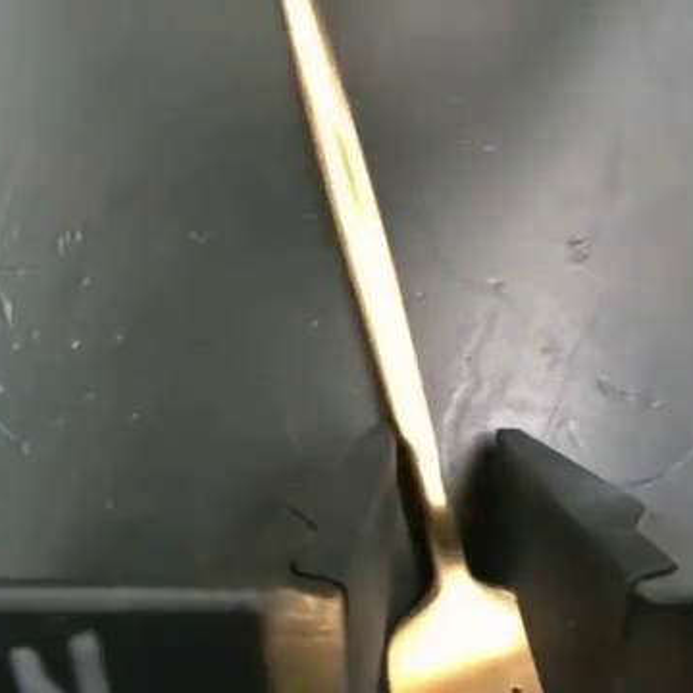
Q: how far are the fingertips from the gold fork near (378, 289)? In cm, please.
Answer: approx. 3.2 cm
